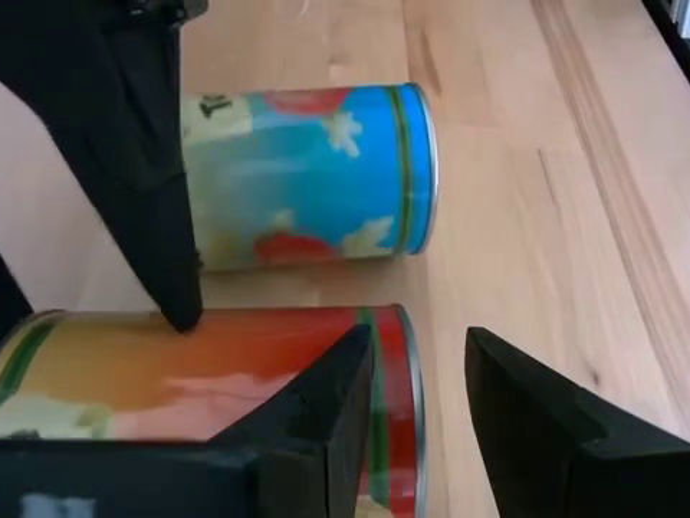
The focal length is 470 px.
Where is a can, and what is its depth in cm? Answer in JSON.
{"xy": [312, 160], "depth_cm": 12.7}
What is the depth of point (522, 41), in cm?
24.9
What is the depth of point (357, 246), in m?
0.14
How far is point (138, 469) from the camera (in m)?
0.04
